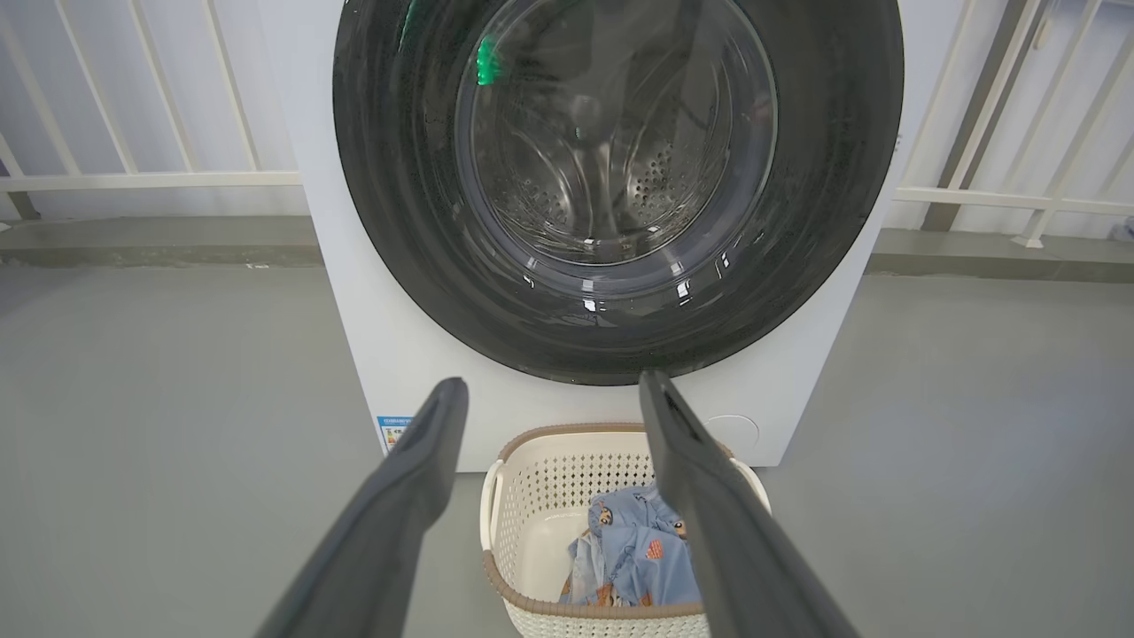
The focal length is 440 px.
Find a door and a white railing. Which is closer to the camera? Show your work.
Door: pixel (398, 196), depth ≈ 38.6 cm
White railing: pixel (142, 177), depth ≈ 117.4 cm
Depths: 38.6 < 117.4
Answer: door
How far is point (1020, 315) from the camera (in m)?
1.076
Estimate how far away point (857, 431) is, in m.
0.727
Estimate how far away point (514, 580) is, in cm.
50.1
